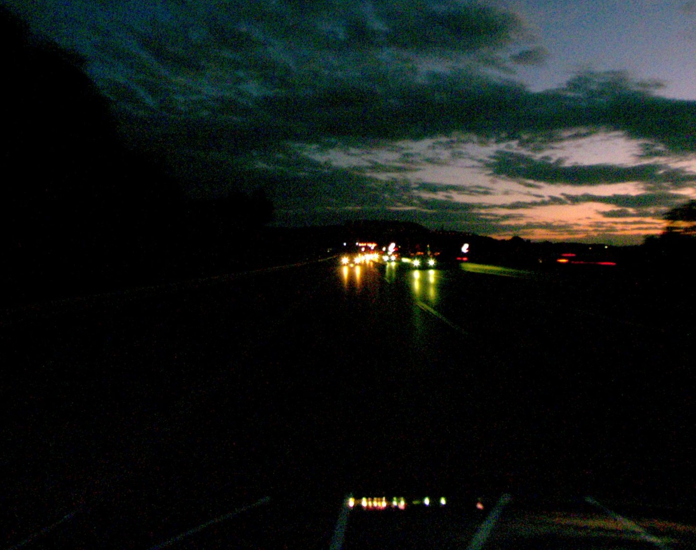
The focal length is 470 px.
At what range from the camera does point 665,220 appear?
159 feet

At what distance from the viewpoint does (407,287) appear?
72.4ft

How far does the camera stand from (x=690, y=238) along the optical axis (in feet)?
149

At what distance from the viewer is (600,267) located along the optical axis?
21.5 m

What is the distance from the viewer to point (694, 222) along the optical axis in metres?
46.5

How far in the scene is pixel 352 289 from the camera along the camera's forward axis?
22.2 meters

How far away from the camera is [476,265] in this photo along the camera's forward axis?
38.0 m
